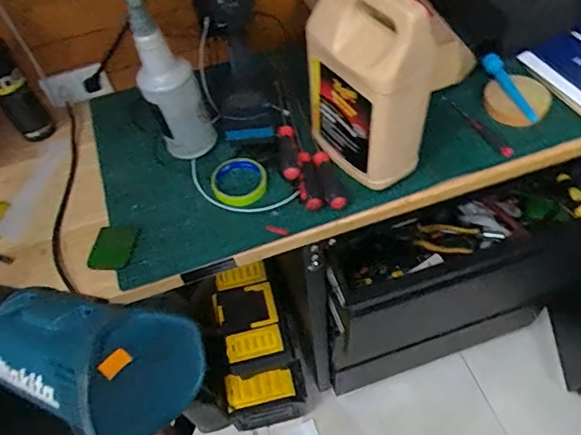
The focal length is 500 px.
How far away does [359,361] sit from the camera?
1161 millimetres

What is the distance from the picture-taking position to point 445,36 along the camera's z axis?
801 mm

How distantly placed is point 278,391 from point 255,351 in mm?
141

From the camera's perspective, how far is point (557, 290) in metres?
1.270

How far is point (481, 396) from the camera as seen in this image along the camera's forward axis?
4.259 ft

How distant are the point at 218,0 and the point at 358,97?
0.239m

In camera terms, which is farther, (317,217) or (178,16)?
(178,16)

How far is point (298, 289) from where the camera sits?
3.967 ft

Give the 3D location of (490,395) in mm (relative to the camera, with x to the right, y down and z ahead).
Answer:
(517, 461, 1294)

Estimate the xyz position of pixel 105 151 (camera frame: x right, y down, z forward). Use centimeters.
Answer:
(-33.3, -11.8, 90.0)

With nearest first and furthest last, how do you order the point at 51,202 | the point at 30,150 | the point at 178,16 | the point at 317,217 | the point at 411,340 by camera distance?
the point at 317,217
the point at 51,202
the point at 30,150
the point at 178,16
the point at 411,340

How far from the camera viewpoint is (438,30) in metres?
0.793

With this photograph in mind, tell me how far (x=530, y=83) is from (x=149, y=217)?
2.198 ft

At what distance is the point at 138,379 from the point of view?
271 mm

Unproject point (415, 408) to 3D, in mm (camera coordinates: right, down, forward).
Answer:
(329, 504, 1318)

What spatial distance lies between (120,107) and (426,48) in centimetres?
63.2

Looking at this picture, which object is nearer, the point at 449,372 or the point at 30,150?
the point at 30,150

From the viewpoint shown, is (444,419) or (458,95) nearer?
(458,95)

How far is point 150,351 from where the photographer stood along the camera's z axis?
280 millimetres

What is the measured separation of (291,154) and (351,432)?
0.848 metres

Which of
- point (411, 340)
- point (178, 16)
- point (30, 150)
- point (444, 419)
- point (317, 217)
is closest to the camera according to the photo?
point (317, 217)

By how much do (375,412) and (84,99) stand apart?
3.430 ft

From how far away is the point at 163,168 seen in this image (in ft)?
2.825
